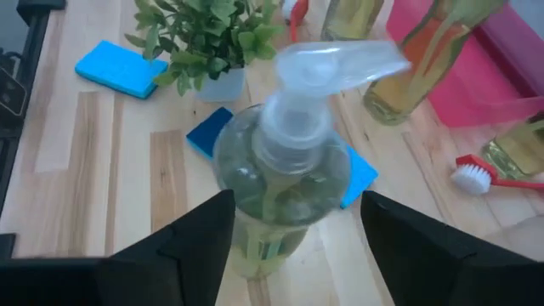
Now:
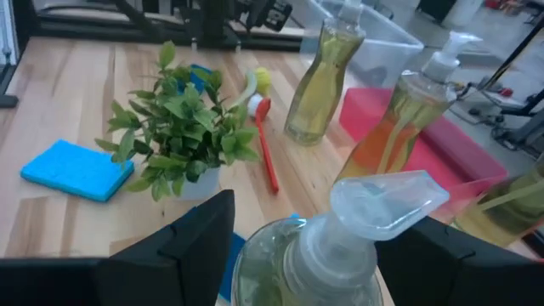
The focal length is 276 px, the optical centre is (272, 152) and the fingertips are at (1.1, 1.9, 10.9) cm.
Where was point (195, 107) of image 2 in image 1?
[215, 0]
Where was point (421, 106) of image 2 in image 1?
out of view
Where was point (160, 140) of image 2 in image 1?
[186, 39]
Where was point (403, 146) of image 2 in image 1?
[446, 47]
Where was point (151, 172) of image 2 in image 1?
[175, 67]
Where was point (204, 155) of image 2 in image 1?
[226, 53]
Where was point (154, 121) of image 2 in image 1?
[178, 18]
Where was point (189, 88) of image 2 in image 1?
out of view
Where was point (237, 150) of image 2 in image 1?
[257, 48]
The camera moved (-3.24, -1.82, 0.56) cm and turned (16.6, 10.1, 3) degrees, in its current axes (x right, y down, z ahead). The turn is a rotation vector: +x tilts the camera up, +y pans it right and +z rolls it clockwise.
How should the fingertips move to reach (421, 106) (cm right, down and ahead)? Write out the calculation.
Match in image 1: out of view, so can't triangulate
Depth by eye ~ 28.5 cm
Right of the camera = (x - centre x) * depth / focal length = (421 - 272) * 28.5 / 276 = 15.4 cm
Down from the camera = (y - centre y) * depth / focal length = (106 - 152) * 28.5 / 276 = -4.8 cm
From the fingertips = (right, down, depth) - fingertips = (15.4, -4.8, 28.5) - (1.1, 1.9, 10.9) = (14.3, -6.7, 17.6) cm
Between the fingers? no
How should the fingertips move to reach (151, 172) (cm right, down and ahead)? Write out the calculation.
Match in image 1: (175, 67)
Lens distortion: small
Corrected for the turn = (175, 67) rotated by (-16.6, -10.1, -3) degrees = (119, 153)
Disparity in x = 119 - 151 = -32 px
Pixels from centre = 119 - 272 = -153 px
Depth = (focal length * move right - pixels from centre * move ahead) / disparity = (276 * (-3.24) - (-153) * 0.56) / (-32) = (-894.24 - (-85.68)) / (-32) = -808.56 / (-32) = 25.3 cm
Right of the camera = (x - centre x) * depth / focal length = (151 - 272) * 25.3 / 276 = -11.1 cm
Down from the camera = (y - centre y) * depth / focal length = (172 - 152) * 25.3 / 276 = 1.8 cm
From the fingertips = (right, down, depth) - fingertips = (-11.1, 1.8, 25.3) - (1.1, 1.9, 10.9) = (-12.2, -0.1, 14.4) cm
Between the fingers? no
